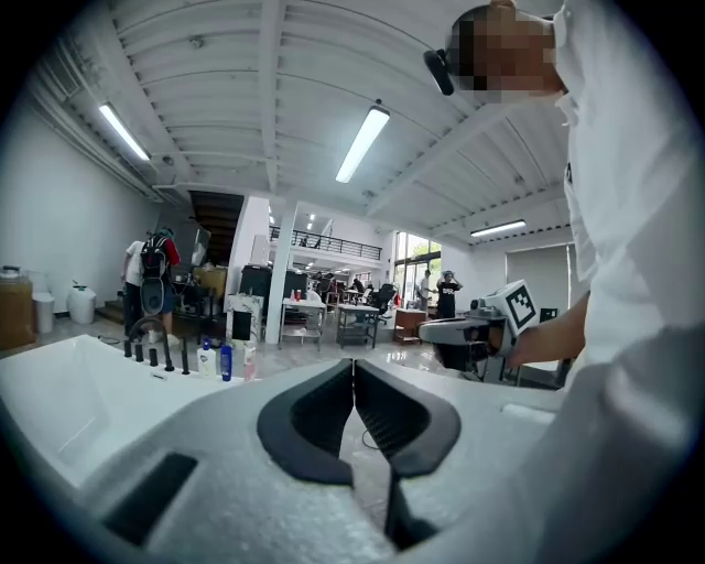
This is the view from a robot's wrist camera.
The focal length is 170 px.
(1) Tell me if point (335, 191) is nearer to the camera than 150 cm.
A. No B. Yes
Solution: A. No
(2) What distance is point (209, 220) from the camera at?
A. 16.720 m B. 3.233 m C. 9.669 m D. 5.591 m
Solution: B. 3.233 m
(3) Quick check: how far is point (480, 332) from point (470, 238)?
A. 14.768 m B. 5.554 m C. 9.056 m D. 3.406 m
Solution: B. 5.554 m
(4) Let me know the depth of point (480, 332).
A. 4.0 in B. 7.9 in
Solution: B. 7.9 in
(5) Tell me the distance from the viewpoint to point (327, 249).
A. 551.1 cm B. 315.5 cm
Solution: A. 551.1 cm
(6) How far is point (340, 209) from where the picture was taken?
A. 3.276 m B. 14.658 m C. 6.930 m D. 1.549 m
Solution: A. 3.276 m
